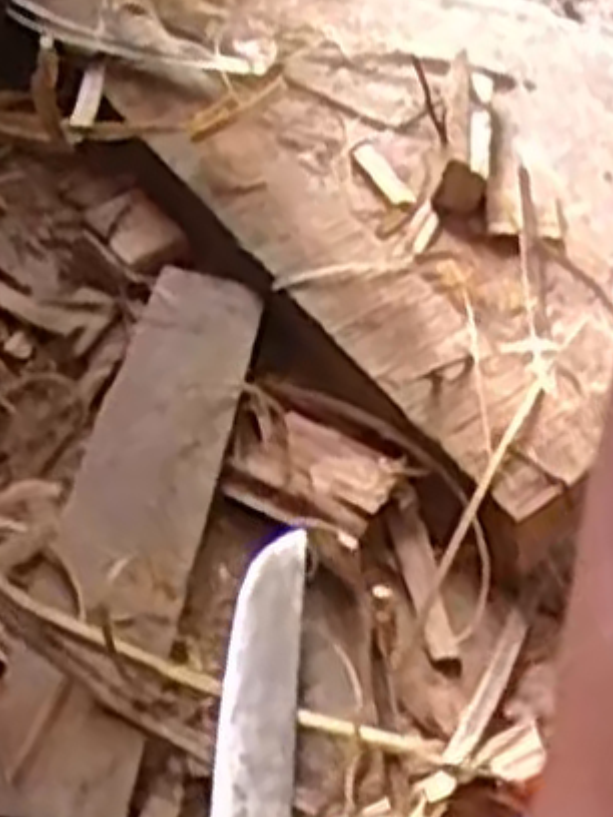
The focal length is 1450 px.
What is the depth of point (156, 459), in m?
0.683
